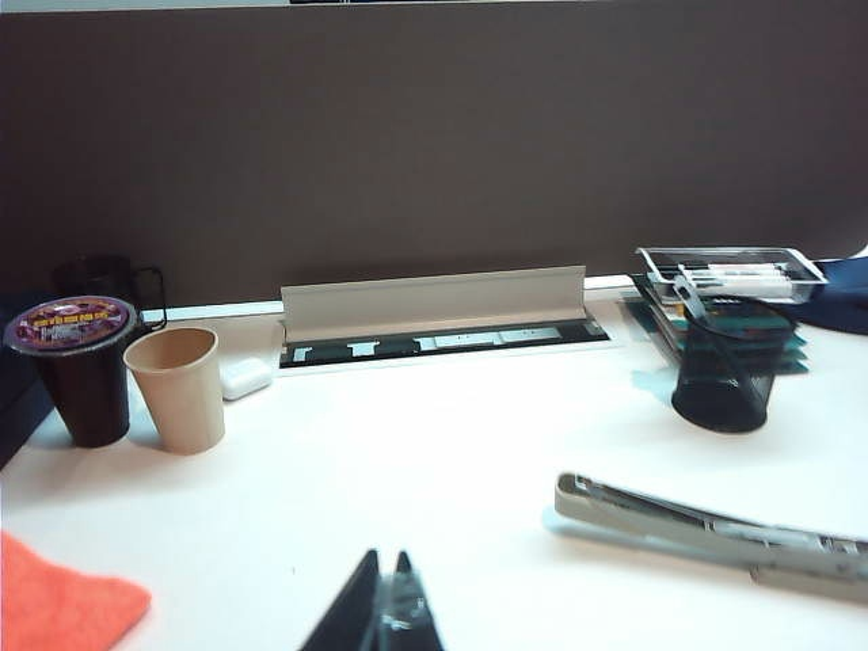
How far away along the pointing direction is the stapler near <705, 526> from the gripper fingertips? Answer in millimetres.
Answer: 235 mm forward.
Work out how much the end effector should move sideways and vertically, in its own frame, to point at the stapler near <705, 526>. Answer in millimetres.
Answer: You'd move 181 mm right and 238 mm down.
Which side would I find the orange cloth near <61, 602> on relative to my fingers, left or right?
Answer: The orange cloth near <61, 602>? left.
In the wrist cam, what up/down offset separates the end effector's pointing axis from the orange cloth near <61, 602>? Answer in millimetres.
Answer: Target offset 256 mm down.
